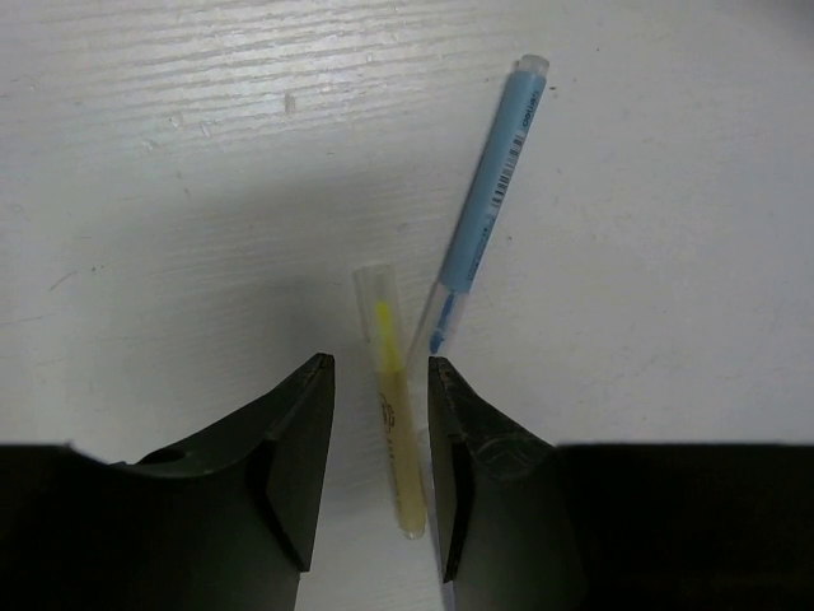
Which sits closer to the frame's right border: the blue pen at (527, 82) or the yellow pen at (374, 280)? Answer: The blue pen
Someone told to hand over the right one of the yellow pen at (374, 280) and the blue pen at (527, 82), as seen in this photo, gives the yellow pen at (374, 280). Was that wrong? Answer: Yes
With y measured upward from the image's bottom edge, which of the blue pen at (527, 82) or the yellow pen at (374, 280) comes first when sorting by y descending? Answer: The blue pen
